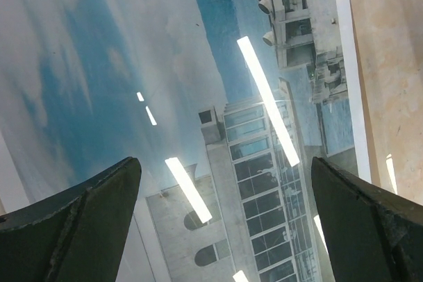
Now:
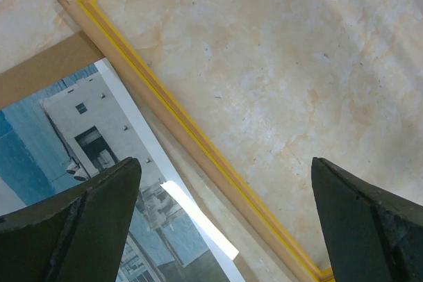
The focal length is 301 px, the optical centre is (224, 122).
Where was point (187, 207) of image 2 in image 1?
[351, 92]
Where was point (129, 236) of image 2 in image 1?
[290, 100]
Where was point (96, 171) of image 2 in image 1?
[283, 8]
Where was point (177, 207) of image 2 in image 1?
[343, 87]
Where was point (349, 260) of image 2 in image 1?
on the gripper
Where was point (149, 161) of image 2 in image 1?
[334, 23]
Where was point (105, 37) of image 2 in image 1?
out of view
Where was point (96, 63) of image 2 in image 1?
out of view
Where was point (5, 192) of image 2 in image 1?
out of view
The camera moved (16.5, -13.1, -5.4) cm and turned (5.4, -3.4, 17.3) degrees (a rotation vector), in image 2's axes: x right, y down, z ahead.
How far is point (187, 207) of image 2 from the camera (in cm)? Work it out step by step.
Same point in image 1: (351, 92)
Lens distortion: small
Without the rotation = (351, 92) rotated by (-5.4, 3.4, -17.3) degrees = (360, 80)
Disparity in x = 360 - 187 = 173 px
Pixels from centre = 360 - 224 = 136 px
Depth = (focal length * move right - pixels from centre * move ahead) / disparity = (301 * 16.5 - 136 * (-5.4)) / 173 = (4966.5 - (-734.4)) / 173 = 5700.9 / 173 = 33.0 cm
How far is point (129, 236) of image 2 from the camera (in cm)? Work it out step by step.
Same point in image 1: (290, 100)
Lens distortion: small
Without the rotation = (290, 100) rotated by (-5.4, 3.4, -17.3) degrees = (303, 106)
Disparity in x = 303 - 129 = 174 px
Pixels from centre = 303 - 224 = 79 px
Depth = (focal length * move right - pixels from centre * move ahead) / disparity = (301 * 16.5 - 79 * (-5.4)) / 174 = (4966.5 - (-426.6)) / 174 = 5393.1 / 174 = 31.0 cm
